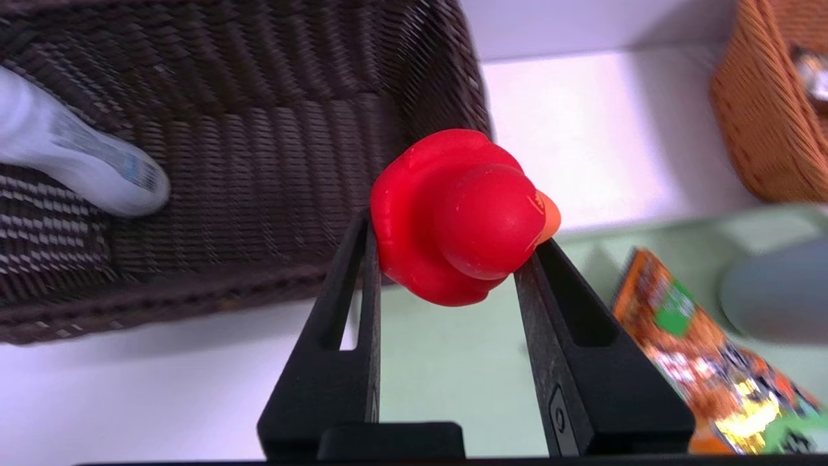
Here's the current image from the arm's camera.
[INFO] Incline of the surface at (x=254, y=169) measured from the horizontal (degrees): 2
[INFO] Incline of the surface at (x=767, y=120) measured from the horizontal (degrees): 69
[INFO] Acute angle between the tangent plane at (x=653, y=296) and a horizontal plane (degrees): 48
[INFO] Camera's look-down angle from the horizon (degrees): 73
